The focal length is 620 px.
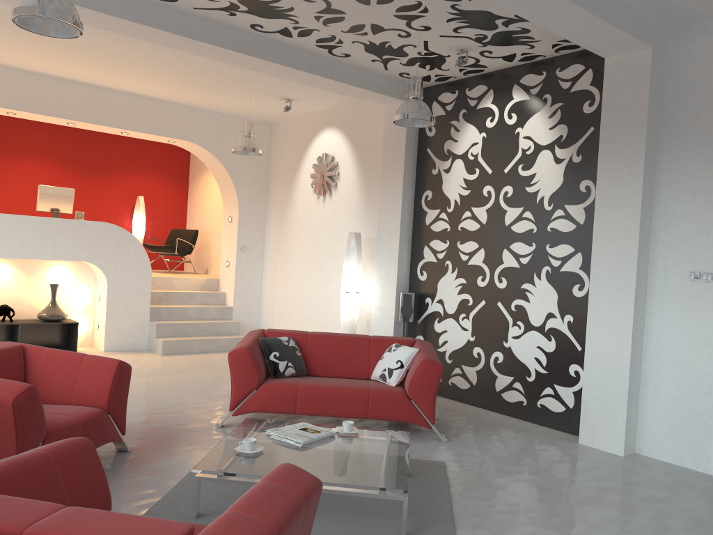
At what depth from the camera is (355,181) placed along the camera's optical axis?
26.6 feet

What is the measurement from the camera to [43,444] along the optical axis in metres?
3.46

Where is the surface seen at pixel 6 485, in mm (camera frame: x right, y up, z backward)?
(-1149, -717, -2028)

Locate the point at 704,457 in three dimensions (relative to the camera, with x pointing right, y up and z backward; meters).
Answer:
(2.67, -1.45, -4.72)

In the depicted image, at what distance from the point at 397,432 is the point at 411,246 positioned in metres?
3.33

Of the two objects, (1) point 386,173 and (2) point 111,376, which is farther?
(1) point 386,173

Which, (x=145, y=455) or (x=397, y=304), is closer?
(x=145, y=455)

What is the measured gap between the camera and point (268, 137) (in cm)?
975

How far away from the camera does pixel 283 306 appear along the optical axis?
30.6 ft

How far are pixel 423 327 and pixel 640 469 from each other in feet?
9.43

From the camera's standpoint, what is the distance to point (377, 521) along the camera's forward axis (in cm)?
346

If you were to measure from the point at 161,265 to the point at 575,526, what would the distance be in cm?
978

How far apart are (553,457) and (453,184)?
3121 millimetres

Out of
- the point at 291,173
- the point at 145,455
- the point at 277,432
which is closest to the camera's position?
the point at 277,432

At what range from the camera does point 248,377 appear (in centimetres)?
508

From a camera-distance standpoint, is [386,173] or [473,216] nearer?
[473,216]

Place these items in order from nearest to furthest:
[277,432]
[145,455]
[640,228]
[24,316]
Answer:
[277,432] → [145,455] → [640,228] → [24,316]

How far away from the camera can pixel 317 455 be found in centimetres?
366

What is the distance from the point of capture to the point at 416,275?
7.19m

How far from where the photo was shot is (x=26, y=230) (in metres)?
7.64

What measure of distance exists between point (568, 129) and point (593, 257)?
1.28 meters

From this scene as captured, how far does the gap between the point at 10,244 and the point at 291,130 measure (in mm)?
4121

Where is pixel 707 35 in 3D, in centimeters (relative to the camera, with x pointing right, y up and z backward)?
(274, 182, -483)
